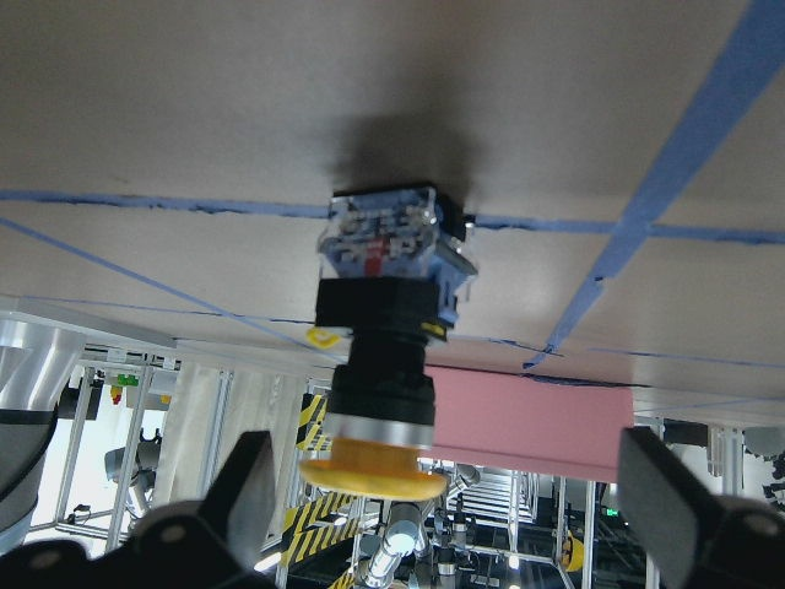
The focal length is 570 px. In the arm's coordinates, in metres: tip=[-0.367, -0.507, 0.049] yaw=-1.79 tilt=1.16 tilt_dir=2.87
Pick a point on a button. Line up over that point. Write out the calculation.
Button: pixel (382, 356)
Where the gripper would land: (444, 431)
Error right in the image ~ -0.019 m
Error up in the image ~ 0.010 m
Image right, in the arm's axes = (cos(yaw), sin(yaw)) = (cos(-1.79), sin(-1.79)) = (-0.217, -0.976)
Image up, in the arm's axes = (-sin(yaw), cos(yaw)) = (0.976, -0.217)
Move = error right * image right + error up * image up = -0.019 * (-0.217, -0.976) + 0.010 * (0.976, -0.217) = (0.014, 0.016) m
New position = tip + move = (-0.367, -0.507) + (0.014, 0.016) = (-0.353, -0.491) m
Distance to move = sqrt(0.014**2 + 0.016**2) = 0.021 m
Lined up already (within 0.02 m)? 0.021 >= 0.02, so no
